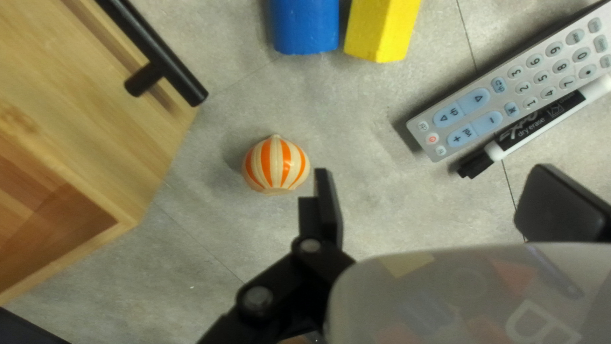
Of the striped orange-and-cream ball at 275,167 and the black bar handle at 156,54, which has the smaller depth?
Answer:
black bar handle
